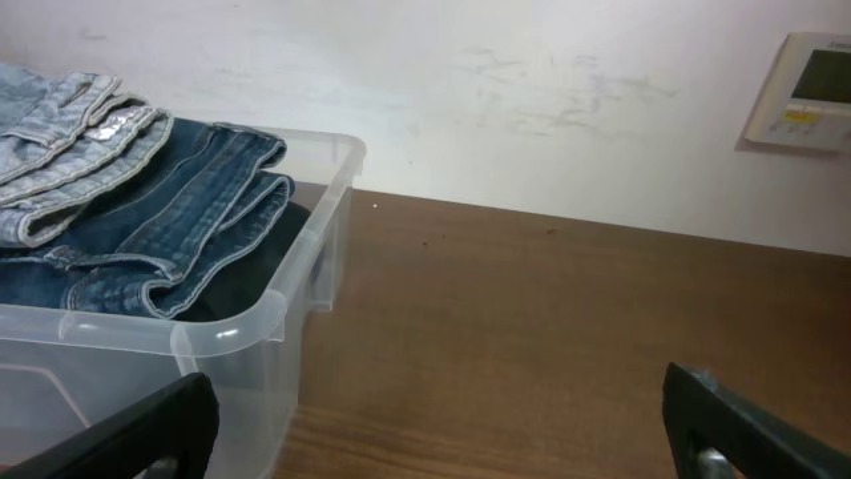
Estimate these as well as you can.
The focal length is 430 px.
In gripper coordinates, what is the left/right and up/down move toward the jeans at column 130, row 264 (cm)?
To line the gripper up with the jeans at column 130, row 264 in its own frame, it should move 15.4 centimetres left and 3.5 centimetres down.

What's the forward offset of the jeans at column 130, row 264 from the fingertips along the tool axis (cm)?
About 12.6 centimetres.

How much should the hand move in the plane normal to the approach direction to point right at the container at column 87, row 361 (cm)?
In the gripper's frame, pointing the fingers straight at the container at column 87, row 361 calls for a shift of 14.3 centimetres left and 5.3 centimetres down.

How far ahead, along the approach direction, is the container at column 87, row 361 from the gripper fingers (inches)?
It's 2.8 inches.

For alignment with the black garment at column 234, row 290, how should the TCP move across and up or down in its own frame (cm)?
The gripper should go 11.1 centimetres left and 6.3 centimetres down.

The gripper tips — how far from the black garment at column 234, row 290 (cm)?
It measures 19.4 centimetres.

